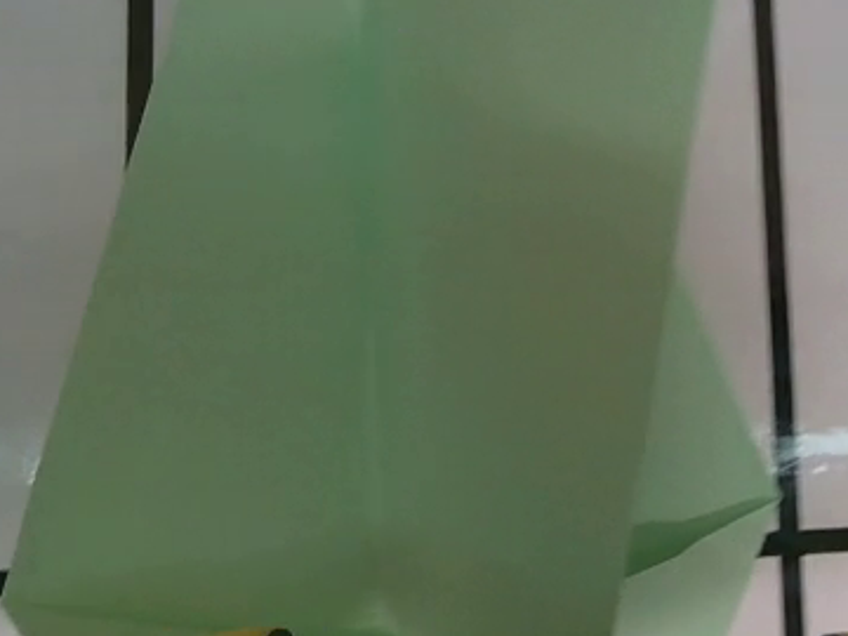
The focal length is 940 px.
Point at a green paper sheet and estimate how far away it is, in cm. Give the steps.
Position in the image: (399, 411)
Endpoints: (84, 330), (766, 477)
Size in the image = √((766 - 84)² + (477 - 330)²) = 698 px
Actual size ≈ 10.5 cm
Depth = focal length · actual size / size in the image = 940 · 10.5 / 698 = 14.1 cm
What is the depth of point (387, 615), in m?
0.141
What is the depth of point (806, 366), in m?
0.153
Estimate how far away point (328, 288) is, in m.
0.142
